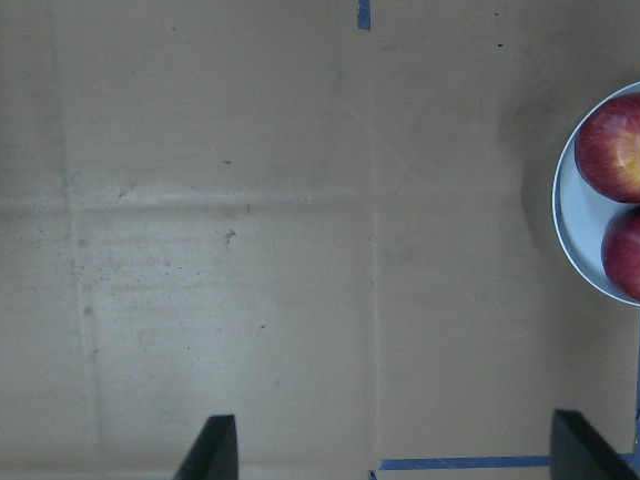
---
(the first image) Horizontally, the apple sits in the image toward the right.
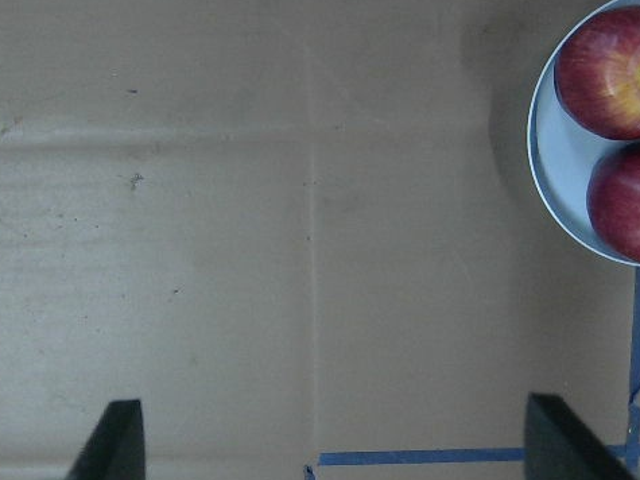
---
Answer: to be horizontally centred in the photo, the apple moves left.
